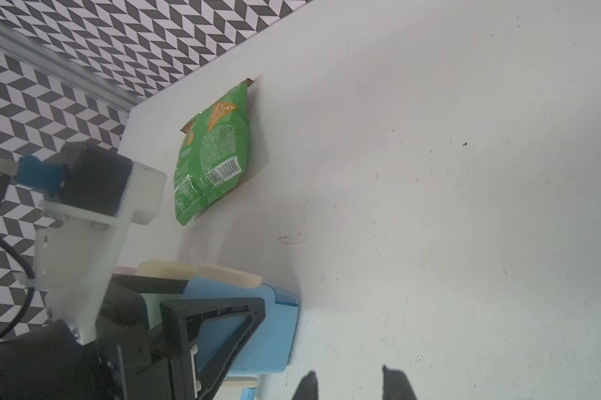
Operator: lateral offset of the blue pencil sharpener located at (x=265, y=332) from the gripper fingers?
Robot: Left by 0.048 m.
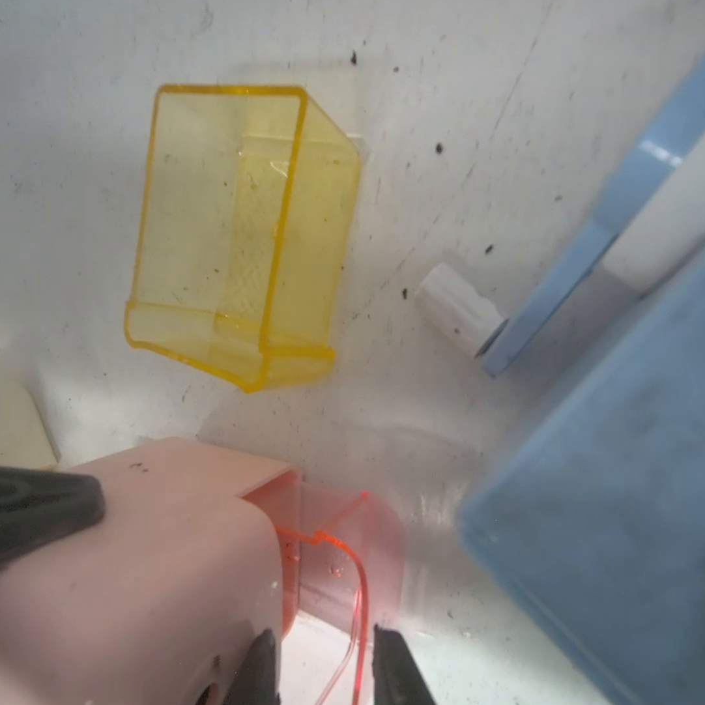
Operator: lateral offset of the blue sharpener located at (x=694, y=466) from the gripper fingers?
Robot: Right by 0.042 m.
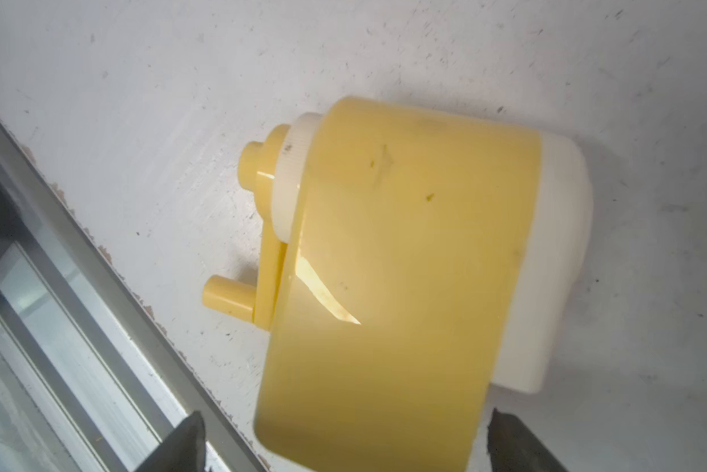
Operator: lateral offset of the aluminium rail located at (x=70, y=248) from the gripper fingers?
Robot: Left by 0.107 m.
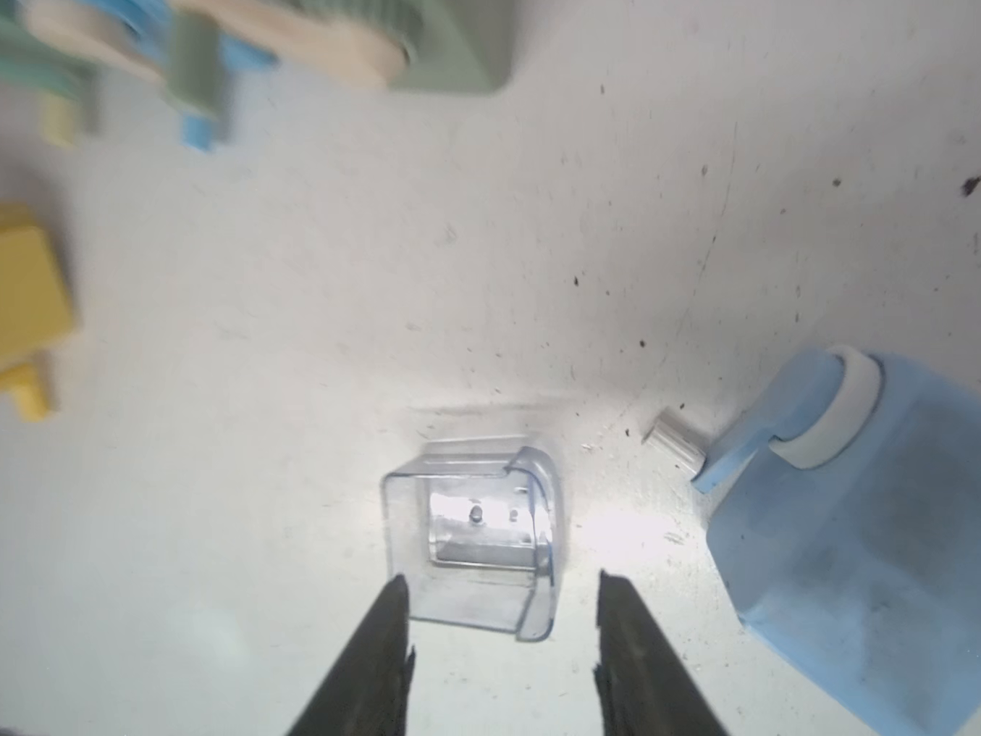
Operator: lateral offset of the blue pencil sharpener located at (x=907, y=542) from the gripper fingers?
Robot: Right by 0.100 m.
